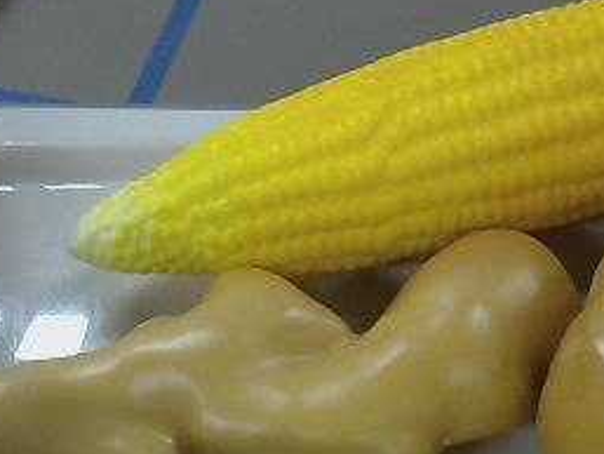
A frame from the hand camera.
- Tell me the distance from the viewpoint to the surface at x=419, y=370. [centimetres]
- about 19.2 cm
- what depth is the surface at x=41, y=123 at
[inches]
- about 10.0 in
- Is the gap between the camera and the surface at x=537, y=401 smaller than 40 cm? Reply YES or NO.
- YES
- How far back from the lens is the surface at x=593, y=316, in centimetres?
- about 18.8 cm
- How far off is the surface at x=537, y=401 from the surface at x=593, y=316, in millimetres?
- about 21 mm
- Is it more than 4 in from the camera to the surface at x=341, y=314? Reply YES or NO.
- YES
